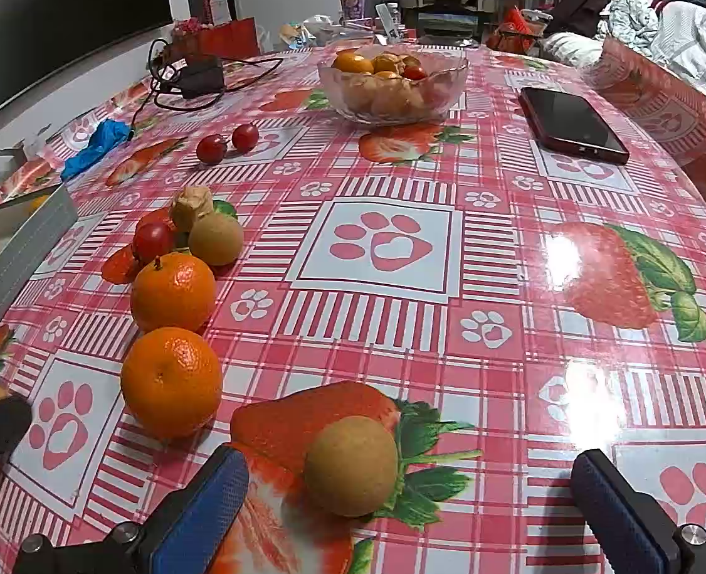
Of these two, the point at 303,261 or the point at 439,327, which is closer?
the point at 439,327

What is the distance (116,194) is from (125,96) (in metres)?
0.39

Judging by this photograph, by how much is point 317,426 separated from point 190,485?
0.05 metres

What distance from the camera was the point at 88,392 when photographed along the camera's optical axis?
0.454 feet

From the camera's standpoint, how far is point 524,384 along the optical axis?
120mm

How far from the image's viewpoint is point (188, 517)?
0.236ft

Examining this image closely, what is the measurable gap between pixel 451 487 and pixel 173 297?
117 millimetres

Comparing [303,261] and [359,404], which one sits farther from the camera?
[303,261]

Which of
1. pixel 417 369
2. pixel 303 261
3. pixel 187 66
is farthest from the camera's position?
pixel 187 66

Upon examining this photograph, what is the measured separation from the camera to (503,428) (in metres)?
0.11

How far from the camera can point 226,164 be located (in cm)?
27.3

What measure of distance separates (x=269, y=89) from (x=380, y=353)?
16.05 inches

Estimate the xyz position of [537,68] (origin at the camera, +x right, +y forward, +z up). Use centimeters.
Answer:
(25.9, 46.9, 34.3)

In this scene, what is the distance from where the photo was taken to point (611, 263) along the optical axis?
0.519ft

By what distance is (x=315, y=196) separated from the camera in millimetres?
218

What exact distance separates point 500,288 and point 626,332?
2.26 inches

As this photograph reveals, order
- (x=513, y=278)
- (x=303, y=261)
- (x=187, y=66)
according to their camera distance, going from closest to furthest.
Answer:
(x=513, y=278), (x=303, y=261), (x=187, y=66)

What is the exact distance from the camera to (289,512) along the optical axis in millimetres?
98

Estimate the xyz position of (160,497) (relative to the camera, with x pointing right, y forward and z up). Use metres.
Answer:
(-0.067, 0.103, -0.066)

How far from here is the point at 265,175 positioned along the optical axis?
0.25 metres

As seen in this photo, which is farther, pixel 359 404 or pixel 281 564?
pixel 359 404

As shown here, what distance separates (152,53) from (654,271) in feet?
9.93

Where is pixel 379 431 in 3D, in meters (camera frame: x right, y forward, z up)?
(0.006, 0.095, -0.037)
